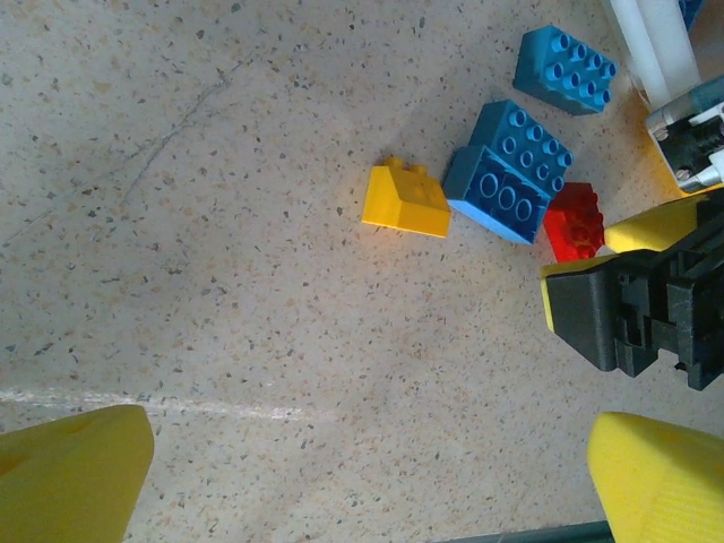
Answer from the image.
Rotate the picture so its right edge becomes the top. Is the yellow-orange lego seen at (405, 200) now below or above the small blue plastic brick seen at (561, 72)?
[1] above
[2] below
2
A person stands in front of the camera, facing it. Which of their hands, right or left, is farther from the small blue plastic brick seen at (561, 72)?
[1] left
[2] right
2
